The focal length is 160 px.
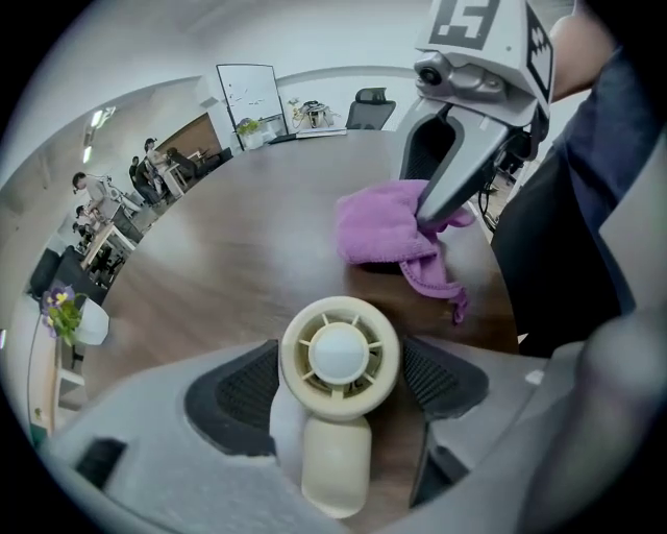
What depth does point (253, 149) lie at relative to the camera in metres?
0.568

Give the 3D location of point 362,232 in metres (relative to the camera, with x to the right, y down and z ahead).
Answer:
(0.018, -0.024, 0.118)

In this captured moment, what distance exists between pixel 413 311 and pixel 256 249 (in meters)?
0.191

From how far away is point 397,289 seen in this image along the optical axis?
5.59 inches

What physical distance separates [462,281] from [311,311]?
152 mm

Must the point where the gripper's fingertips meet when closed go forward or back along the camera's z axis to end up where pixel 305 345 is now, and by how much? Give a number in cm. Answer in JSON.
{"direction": "back", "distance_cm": 2.8}

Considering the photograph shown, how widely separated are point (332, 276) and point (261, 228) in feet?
0.450

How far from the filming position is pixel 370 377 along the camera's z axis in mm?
69

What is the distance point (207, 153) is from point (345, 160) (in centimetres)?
448.2

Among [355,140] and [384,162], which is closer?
[384,162]

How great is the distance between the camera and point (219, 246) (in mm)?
201

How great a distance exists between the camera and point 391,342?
78mm

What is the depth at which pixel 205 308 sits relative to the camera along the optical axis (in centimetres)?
14.4

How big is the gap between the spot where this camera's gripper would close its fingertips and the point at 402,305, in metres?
0.056

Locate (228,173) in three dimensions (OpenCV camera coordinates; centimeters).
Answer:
(-35.6, -29.3, 40.7)

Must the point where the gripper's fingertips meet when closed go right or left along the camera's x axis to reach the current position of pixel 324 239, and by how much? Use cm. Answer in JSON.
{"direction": "left", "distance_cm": 2.5}

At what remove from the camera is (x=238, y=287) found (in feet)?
0.518

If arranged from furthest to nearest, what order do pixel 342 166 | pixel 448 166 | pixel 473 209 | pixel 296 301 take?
pixel 342 166 > pixel 473 209 > pixel 296 301 > pixel 448 166

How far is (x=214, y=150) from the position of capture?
2.570m

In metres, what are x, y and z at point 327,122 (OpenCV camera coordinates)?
(-0.161, -2.079, 1.849)

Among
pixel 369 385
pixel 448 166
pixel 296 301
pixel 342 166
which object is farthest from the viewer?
pixel 342 166

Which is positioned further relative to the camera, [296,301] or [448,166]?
[296,301]

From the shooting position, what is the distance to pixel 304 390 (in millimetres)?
65

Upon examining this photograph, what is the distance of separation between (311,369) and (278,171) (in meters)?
0.411

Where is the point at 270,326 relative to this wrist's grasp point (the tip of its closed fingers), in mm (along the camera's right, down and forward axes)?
(-70, 4, 21)

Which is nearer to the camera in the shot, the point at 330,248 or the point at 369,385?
the point at 369,385

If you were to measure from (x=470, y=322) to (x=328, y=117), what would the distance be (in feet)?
9.030
